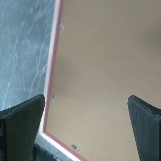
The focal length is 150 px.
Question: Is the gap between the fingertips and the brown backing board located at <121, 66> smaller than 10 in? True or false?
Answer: True.

